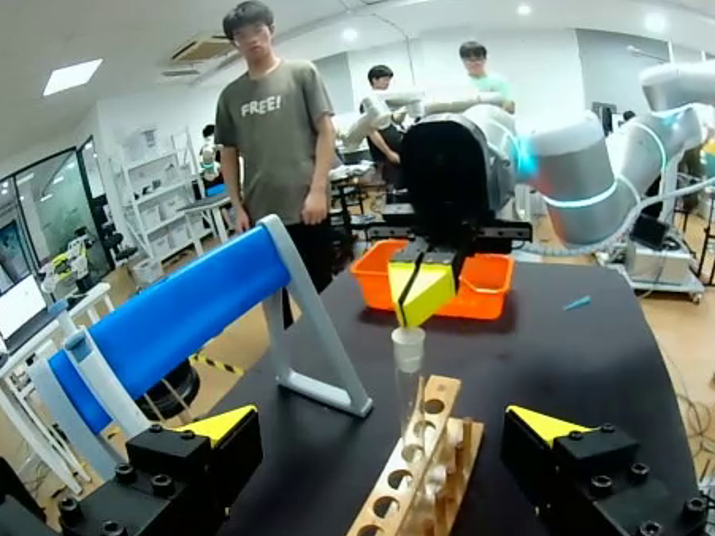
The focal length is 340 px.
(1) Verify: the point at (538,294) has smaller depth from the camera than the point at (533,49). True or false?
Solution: true
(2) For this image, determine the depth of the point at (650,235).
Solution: around 151.2 cm
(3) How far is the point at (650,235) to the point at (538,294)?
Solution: around 175.1 cm
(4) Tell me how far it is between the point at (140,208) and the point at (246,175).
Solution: around 369.7 cm
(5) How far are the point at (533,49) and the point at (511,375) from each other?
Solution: around 545.8 cm
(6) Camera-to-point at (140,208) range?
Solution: around 382.4 cm
